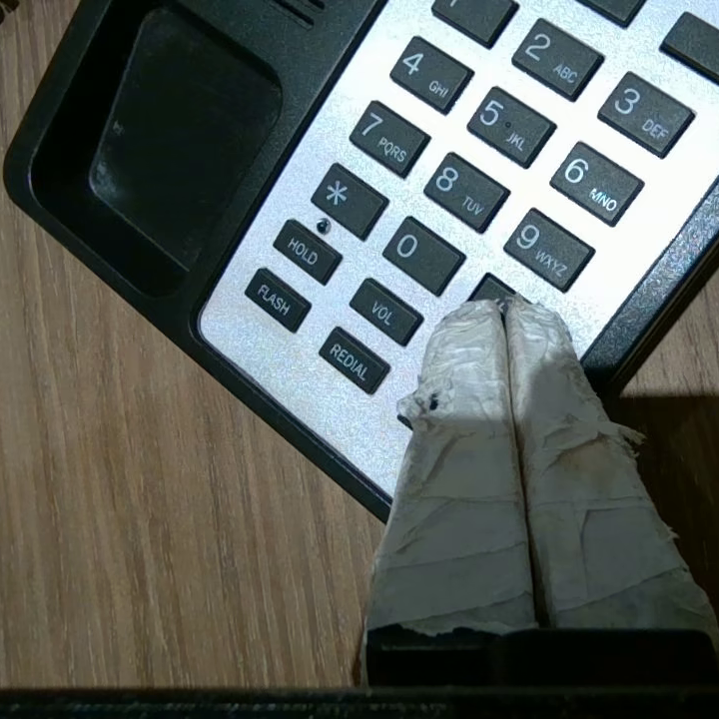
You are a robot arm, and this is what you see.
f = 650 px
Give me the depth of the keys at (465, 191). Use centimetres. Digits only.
12.2

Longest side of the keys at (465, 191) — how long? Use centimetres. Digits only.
1.4

